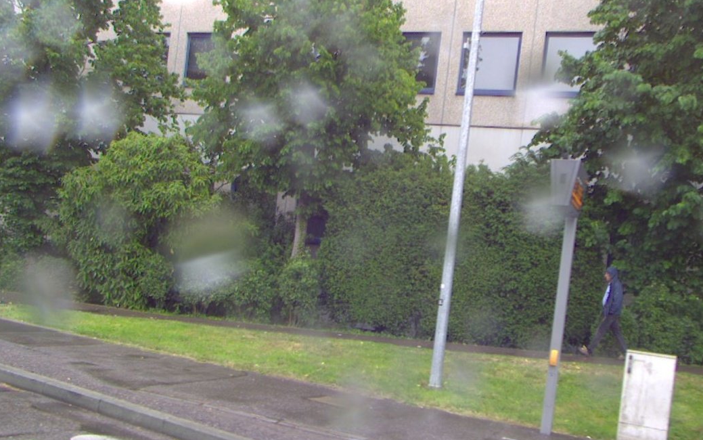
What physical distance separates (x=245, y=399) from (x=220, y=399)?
0.31 metres

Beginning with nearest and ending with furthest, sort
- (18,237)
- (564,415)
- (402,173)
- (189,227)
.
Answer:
1. (564,415)
2. (402,173)
3. (189,227)
4. (18,237)

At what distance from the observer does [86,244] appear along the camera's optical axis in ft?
60.1

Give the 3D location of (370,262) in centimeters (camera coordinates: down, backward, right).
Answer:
(97, -1560, 45)

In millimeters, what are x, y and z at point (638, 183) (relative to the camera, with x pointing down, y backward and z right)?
(-713, -13615, 5872)

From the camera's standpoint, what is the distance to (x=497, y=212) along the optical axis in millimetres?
14777

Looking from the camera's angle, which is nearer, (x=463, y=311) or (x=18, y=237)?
(x=463, y=311)

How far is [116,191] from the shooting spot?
17.6 meters

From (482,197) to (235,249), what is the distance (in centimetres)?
673

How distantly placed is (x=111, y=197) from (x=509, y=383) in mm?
11850

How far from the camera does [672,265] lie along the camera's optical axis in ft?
44.5

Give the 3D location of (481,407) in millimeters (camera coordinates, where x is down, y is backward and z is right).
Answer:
(2531, -9117, 1835)

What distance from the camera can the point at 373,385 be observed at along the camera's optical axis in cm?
988

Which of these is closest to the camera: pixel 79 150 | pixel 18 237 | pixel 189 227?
pixel 189 227

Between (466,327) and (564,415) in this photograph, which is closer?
(564,415)

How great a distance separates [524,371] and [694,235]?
4.66m

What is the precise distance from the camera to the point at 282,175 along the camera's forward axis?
55.4ft

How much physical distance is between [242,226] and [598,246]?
8.79 meters

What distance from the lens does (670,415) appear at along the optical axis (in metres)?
7.27

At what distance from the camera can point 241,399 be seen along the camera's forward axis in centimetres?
811

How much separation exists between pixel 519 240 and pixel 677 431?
6.59 m

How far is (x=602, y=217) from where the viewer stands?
14.7 metres

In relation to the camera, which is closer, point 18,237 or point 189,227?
point 189,227
